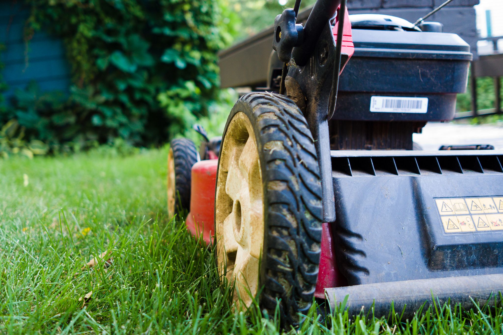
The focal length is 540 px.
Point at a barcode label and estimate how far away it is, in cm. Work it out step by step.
Location: (398, 104)
Edge pixels: (370, 104), (427, 105)
Size in the image = sqrt((427 - 370)^2 + (105 - 104)^2) = 57 px
Physical size: about 7.0 cm
Depth = focal length * physical size / size in the image = 540 * 7.0 / 57 = 66.3 cm
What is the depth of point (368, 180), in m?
0.553
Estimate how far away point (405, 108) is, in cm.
65.9
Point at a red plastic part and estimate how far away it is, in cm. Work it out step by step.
Location: (203, 200)
Edge pixels: (204, 240), (205, 160)
Size in the image = sqrt((205 - 204)^2 + (240 - 160)^2) = 80 px
Physical size: about 10.9 cm
Depth = focal length * physical size / size in the image = 540 * 10.9 / 80 = 73.6 cm
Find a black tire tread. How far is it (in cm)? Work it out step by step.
Location: (286, 205)
Edge pixels: (278, 94), (296, 323)
Size in the image = sqrt((296 - 278)^2 + (323 - 94)^2) = 230 px
Physical size: about 19.8 cm
Depth = focal length * physical size / size in the image = 540 * 19.8 / 230 = 46.5 cm
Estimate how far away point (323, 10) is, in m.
0.506
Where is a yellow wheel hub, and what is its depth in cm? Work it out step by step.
Location: (240, 210)
Edge pixels: (239, 112), (243, 303)
Size in the image = sqrt((243 - 239)^2 + (303 - 112)^2) = 191 px
Physical size: about 19.5 cm
Depth = focal length * physical size / size in the image = 540 * 19.5 / 191 = 55.1 cm
